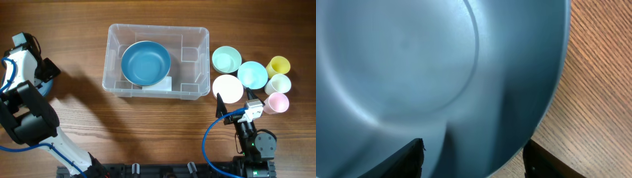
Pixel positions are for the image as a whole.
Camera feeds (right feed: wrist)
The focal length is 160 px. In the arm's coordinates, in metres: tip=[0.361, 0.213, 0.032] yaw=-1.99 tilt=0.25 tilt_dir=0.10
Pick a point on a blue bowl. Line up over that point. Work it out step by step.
Blue bowl: at (439, 74)
Going straight down, the gripper lands at: (476, 131)
Offset right in the image ≈ -0.033 m
Offset up in the image ≈ 0.036 m
Image right, in the arm's axes = (cos(yaw), sin(yaw)) = (cos(-1.99), sin(-1.99)) = (-0.407, -0.913)
Image up, in the arm's axes = (-sin(yaw), cos(yaw)) = (0.913, -0.407)
Move = offset right × image right + offset up × image up = -0.033 × (-0.407, -0.913) + 0.036 × (0.913, -0.407) = (0.046, 0.015) m
New position = tip + move = (0.361, 0.213) + (0.046, 0.015) = (0.407, 0.228) m
Distance to move = √(0.046² + 0.015²) = 0.048 m
Lined up already (within 0.02 m)? 0.048 ≥ 0.02, so no
